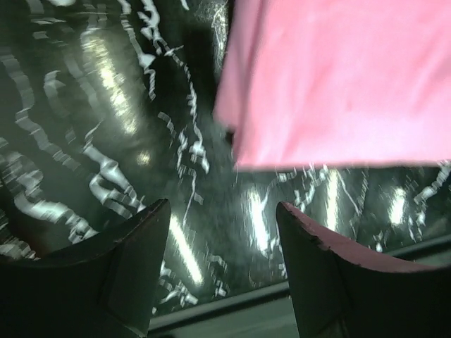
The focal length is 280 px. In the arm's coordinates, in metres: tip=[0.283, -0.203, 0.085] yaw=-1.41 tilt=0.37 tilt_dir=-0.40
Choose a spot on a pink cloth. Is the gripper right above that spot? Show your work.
Pink cloth: pixel (335, 82)
Where the gripper would land: (205, 148)
Gap right in the image ≈ 0.082 m
Gap up in the image ≈ 0.054 m
Image right, in the arm's axes = (cos(yaw), sin(yaw)) = (cos(-1.41), sin(-1.41)) = (0.160, -0.987)
Image up, in the arm's axes = (-sin(yaw), cos(yaw)) = (0.987, 0.160)
Move = gap right * image right + gap up * image up = 0.082 * (0.160, -0.987) + 0.054 * (0.987, 0.160) = (0.066, -0.072) m
Goal = tip + move = (0.283, -0.203) + (0.066, -0.072) = (0.349, -0.275) m
Length of the move = sqrt(0.066^2 + (-0.072)^2) = 0.098 m
Lined up (within 0.02 m)? 0.098 >= 0.02, so no
